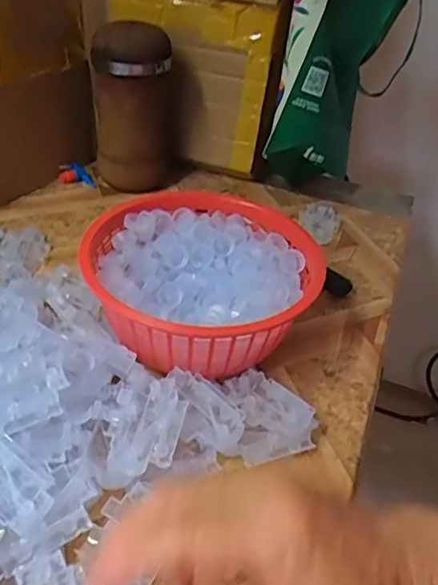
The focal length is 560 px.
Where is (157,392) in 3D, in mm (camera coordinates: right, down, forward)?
(-42, 68, 384)

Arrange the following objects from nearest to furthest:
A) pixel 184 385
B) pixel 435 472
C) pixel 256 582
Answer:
pixel 256 582
pixel 184 385
pixel 435 472

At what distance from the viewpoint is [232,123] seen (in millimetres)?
706

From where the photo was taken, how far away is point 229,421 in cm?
38.1

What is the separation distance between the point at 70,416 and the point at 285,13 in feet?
1.646

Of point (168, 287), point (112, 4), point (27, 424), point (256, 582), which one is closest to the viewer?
point (256, 582)

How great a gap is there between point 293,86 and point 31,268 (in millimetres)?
345

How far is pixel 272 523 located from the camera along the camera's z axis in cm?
23.0

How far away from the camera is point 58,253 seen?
55.9cm

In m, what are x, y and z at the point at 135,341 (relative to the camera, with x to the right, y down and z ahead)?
(-0.062, 0.036, 0.416)

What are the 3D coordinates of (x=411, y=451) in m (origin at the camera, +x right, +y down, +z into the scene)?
(0.461, 0.382, 1.379)

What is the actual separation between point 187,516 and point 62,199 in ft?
1.630

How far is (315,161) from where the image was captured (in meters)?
0.676

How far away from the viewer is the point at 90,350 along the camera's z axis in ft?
1.289

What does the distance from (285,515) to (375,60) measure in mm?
1050

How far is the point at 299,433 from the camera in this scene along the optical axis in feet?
1.243

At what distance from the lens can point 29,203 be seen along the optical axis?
2.084ft

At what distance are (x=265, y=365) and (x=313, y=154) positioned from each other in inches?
12.43

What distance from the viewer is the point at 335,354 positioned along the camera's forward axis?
482mm

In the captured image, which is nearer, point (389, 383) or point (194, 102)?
point (194, 102)

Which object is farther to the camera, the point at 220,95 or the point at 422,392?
the point at 422,392

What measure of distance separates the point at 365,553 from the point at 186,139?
0.574 metres
